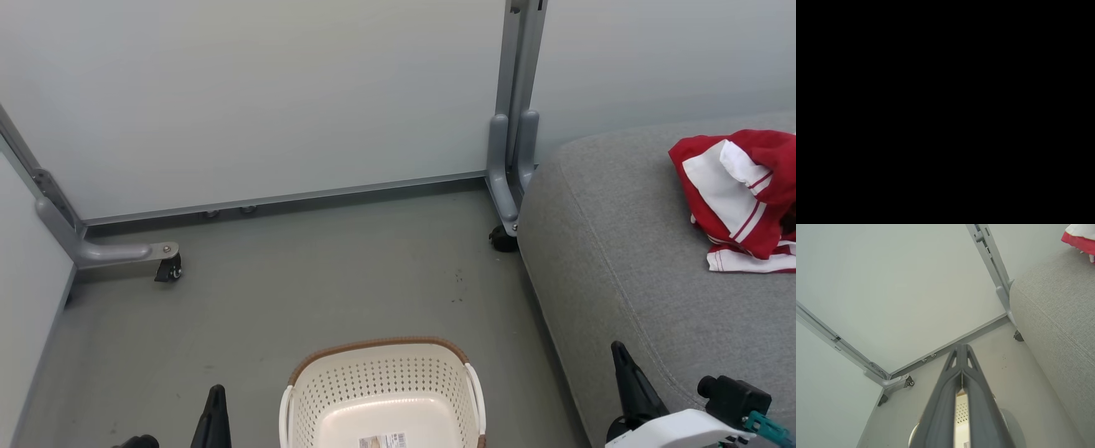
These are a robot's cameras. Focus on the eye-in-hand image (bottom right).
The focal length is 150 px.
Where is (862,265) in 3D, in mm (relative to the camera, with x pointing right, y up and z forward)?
(-399, 339, 751)

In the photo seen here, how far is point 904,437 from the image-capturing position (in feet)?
2.424

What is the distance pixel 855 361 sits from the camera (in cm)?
96.5

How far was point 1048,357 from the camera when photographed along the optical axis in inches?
11.83

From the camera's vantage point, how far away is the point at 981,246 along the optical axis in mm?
680

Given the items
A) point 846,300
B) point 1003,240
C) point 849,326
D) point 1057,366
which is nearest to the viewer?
point 1057,366

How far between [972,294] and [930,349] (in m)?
0.449

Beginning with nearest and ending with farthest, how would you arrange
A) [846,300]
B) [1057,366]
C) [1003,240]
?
[1057,366] < [1003,240] < [846,300]

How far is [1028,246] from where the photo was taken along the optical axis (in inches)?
25.91

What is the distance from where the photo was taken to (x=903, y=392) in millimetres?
1018

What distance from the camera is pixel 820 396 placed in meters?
0.736

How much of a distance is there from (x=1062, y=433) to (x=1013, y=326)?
1.816 feet

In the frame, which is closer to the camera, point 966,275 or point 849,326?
point 966,275

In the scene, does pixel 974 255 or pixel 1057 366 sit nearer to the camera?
pixel 1057 366

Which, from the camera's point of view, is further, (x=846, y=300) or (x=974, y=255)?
(x=846, y=300)

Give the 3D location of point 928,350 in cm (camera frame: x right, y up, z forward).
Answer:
(-11.1, -9.9, 102.1)

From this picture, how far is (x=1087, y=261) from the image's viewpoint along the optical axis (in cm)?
29.4

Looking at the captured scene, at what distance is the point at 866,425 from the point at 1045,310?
3.272ft

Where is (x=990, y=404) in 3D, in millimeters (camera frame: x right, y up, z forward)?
(19, -29, 62)

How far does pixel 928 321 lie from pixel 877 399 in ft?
1.895

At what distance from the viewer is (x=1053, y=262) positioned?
38.1 cm

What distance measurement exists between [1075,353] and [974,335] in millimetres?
759

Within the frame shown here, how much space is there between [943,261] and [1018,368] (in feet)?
1.937
